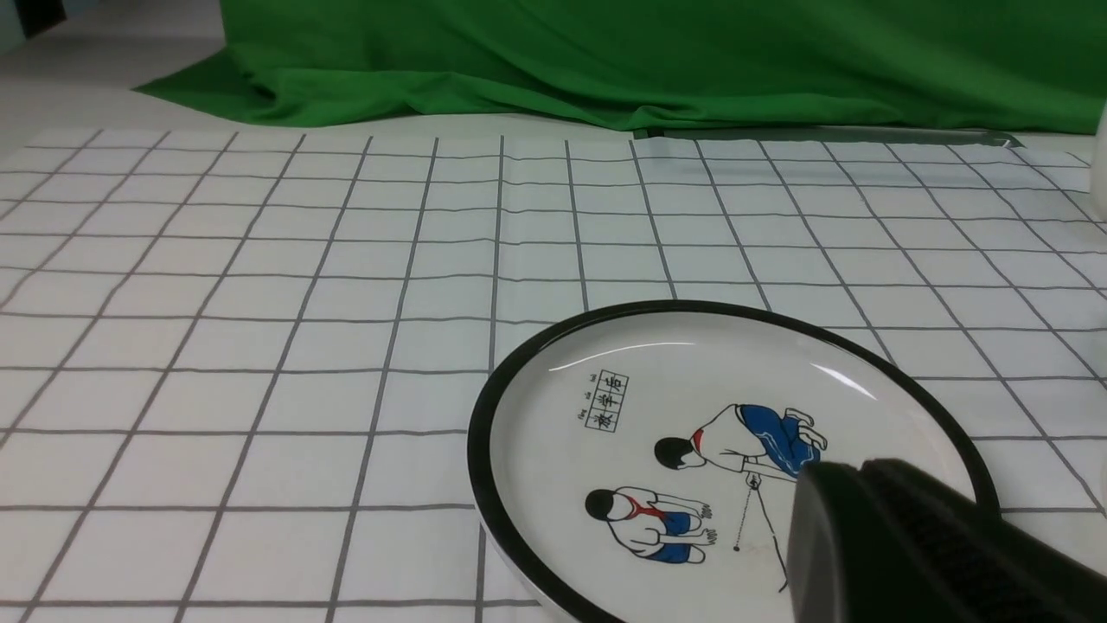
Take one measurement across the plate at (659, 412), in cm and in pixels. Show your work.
Actual size ≈ 18.7 cm
Edge pixels: (468, 461), (982, 461)
Size in pixels = 982 - 468 = 514 px
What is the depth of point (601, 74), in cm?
60.3
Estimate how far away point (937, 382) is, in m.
0.36
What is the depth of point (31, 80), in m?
0.63
